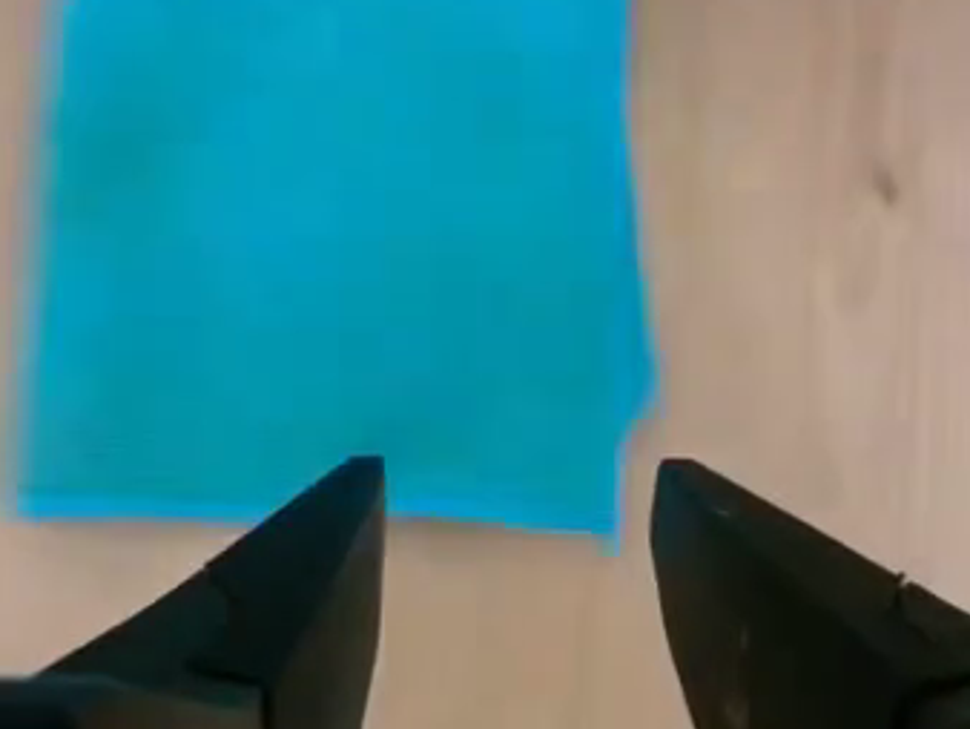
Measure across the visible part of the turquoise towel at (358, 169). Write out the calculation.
True size ~ 14.1 cm
Endpoints: (46, 160), (629, 178)
Apparent size = sqrt((629 - 46)**2 + (178 - 160)**2) = 583 px
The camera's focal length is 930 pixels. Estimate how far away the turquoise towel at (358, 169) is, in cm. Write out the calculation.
Distance = focal length * true size / apparent size = 930 * 14.1 / 583 = 22.5 cm
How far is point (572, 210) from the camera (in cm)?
22.0
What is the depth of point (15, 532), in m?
0.203
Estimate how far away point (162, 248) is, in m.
0.218
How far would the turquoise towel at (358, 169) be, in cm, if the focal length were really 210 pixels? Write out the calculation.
Distance = focal length * true size / apparent size = 210 * 14.1 / 583 = 5.1 cm
